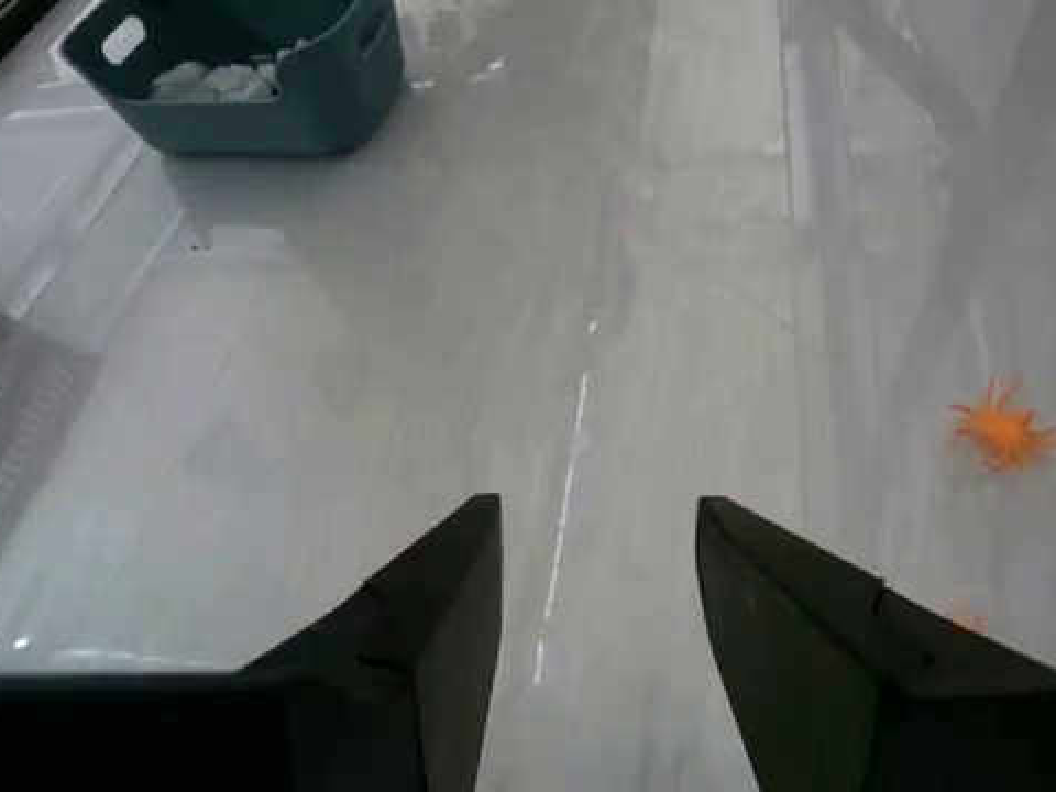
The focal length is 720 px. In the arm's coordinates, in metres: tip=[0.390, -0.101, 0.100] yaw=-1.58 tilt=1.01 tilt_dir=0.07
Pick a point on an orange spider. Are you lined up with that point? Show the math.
Orange spider: at (997, 427)
Spot straight below the gripper: (625, 699)
Offset right in the image ≈ 0.116 m
Offset up in the image ≈ 0.071 m
Image right, in the arm's axes = (cos(yaw), sin(yaw)) = (cos(-1.58), sin(-1.58)) = (-0.009, -1.000)
Image up, in the arm's axes = (-sin(yaw), cos(yaw)) = (1.000, -0.009)
Move = offset right · image right + offset up · image up = 0.116 · (-0.009, -1.000) + 0.071 · (1.000, -0.009) = (0.070, -0.117) m
Goal = tip + move = (0.390, -0.101) + (0.070, -0.117) = (0.460, -0.218) m
Distance to move = √(0.070² + (-0.117)²) = 0.136 m
Lined up (within 0.02 m)? 0.136 ≥ 0.02, so no
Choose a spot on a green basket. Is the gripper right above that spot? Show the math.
Green basket: at (342, 78)
Spot straight below the gripper: (625, 699)
Offset right in the image ≈ -0.105 m
Offset up in the image ≈ 0.256 m
Image right, in the arm's axes = (cos(yaw), sin(yaw)) = (cos(-1.58), sin(-1.58)) = (-0.009, -1.000)
Image up, in the arm's axes = (-sin(yaw), cos(yaw)) = (1.000, -0.009)
Move = offset right · image right + offset up · image up = -0.105 · (-0.009, -1.000) + 0.256 · (1.000, -0.009) = (0.257, 0.103) m
Goal = tip + move = (0.390, -0.101) + (0.257, 0.103) = (0.647, 0.002) m
Distance to move = √(0.257² + 0.103²) = 0.277 m
Lined up (within 0.02 m)? 0.277 ≥ 0.02, so no
